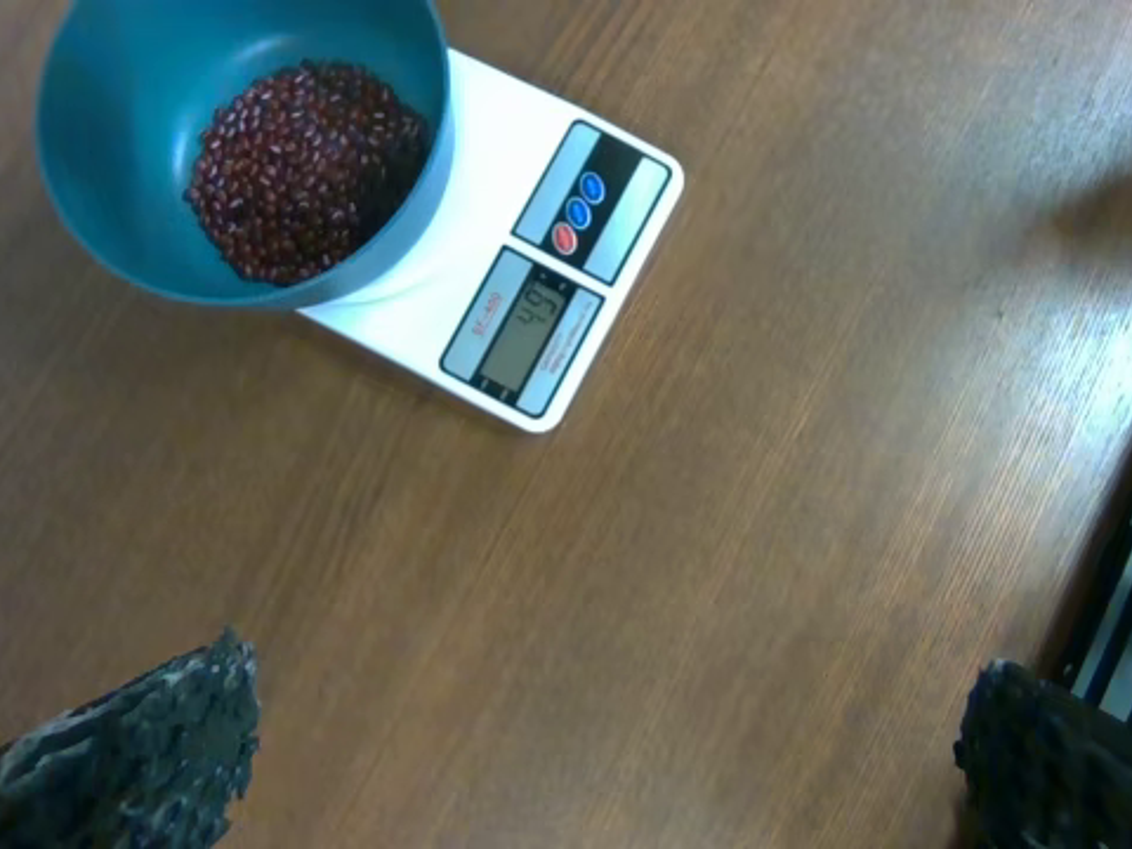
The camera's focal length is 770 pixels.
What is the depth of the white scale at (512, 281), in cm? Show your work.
Physical size ≈ 15.4 cm
Opposite edges: (424, 379), (571, 105)
Size in the image = √((571 − 424)² + (379 − 105)²) = 311 px
Distance from the camera = focal length × physical size ÷ size in the image = 770 × 15.4 ÷ 311 = 38.1 cm
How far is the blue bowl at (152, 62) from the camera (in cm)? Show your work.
Physical size ≈ 16.5 cm
Opposite edges: (38, 154), (451, 154)
Size in the image = 451 − 38 = 413 px
Distance from the camera = focal length × physical size ÷ size in the image = 770 × 16.5 ÷ 413 = 30.8 cm
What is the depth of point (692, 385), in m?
0.38
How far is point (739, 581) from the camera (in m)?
0.36
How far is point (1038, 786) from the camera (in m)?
0.08
